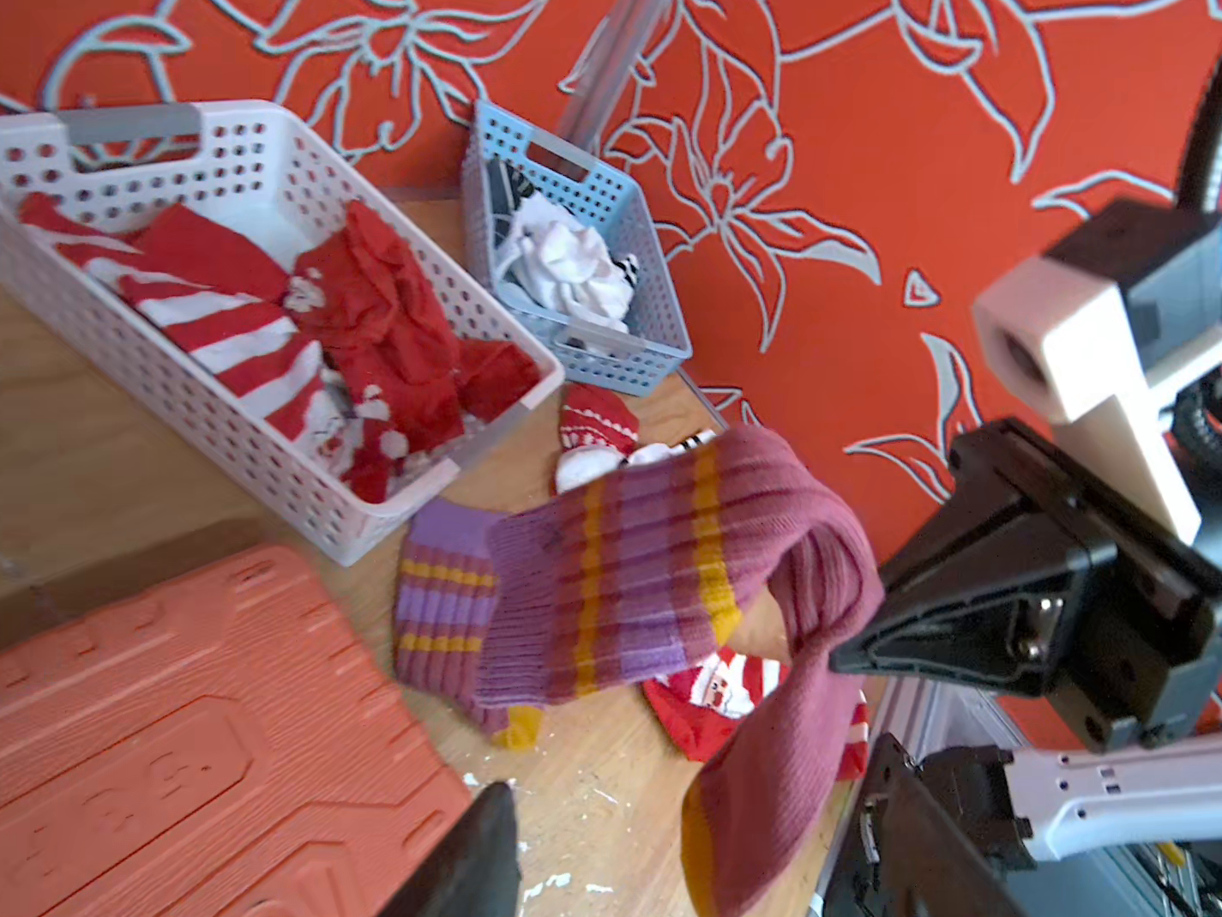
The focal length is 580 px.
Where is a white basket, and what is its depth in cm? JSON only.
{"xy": [262, 180], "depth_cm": 46.8}
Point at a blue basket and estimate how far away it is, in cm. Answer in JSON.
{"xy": [623, 362], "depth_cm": 59.2}
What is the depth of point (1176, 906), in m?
0.779
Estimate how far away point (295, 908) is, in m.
0.247
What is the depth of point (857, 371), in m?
0.707
